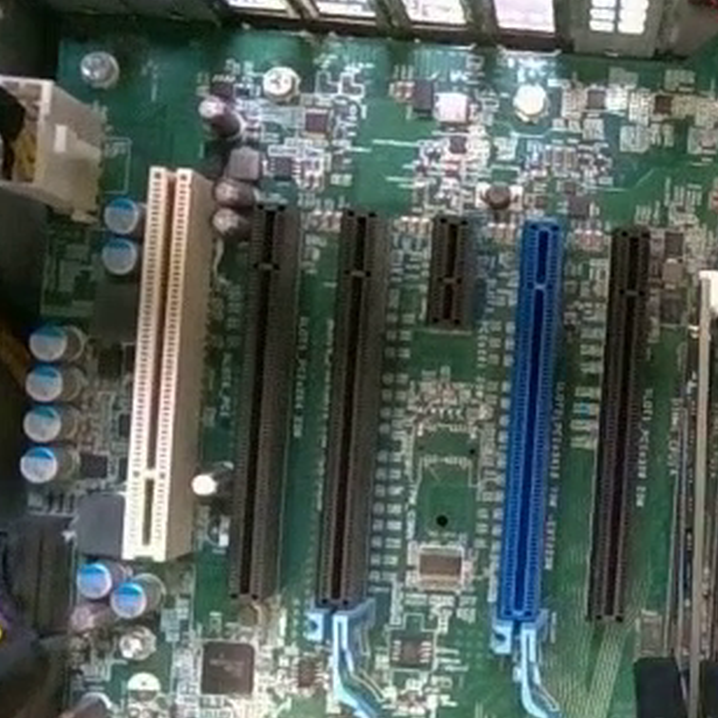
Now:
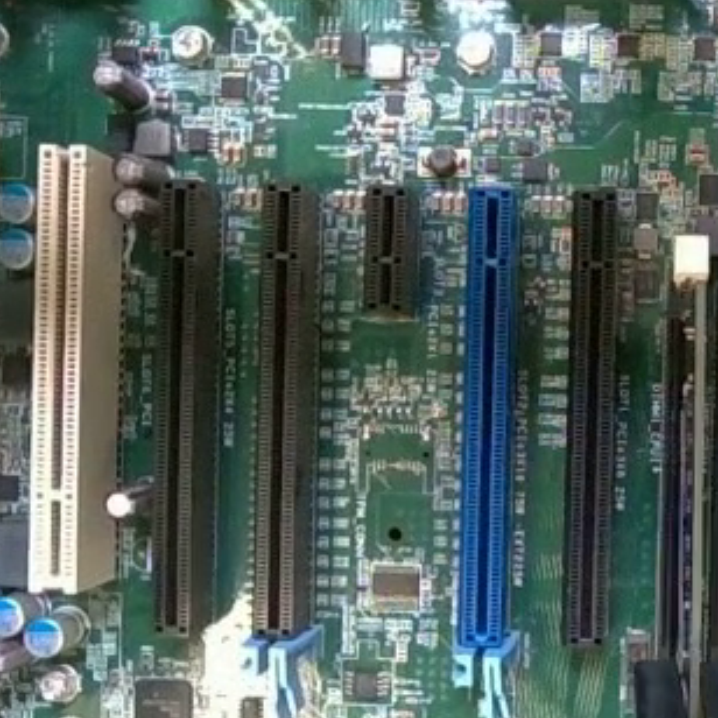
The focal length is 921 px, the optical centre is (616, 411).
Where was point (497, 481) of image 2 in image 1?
[538, 476]
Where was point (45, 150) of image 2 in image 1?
[155, 172]
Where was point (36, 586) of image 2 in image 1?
[129, 553]
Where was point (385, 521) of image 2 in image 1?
[434, 508]
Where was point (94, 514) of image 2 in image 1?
[180, 492]
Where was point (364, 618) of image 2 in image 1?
[411, 594]
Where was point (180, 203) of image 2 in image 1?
[270, 223]
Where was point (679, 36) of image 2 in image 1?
[707, 98]
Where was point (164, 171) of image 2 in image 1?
[252, 193]
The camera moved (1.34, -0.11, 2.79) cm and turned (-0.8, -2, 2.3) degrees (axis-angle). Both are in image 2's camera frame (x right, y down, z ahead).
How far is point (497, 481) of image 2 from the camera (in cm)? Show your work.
In image 1: (538, 476)
Lens distortion: small
Corrected for the turn = (538, 476) rotated by (0.8, 2, -2.3) degrees = (573, 465)
Shift in x = 573 - 497 = 76 px
Pixels from centre = 573 - 616 = -43 px
Depth = (focal length * move right - pixels from centre * move ahead) / shift = (921 * 1.34 - (-43) * 2.79) / 76 = (1234.14 - (-119.97)) / 76 = 1354.11 / 76 = 17.8 cm
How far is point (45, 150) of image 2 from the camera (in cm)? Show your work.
In image 1: (155, 172)
Lens distortion: too large to triangulate
Depth by eye ~ 17.2 cm
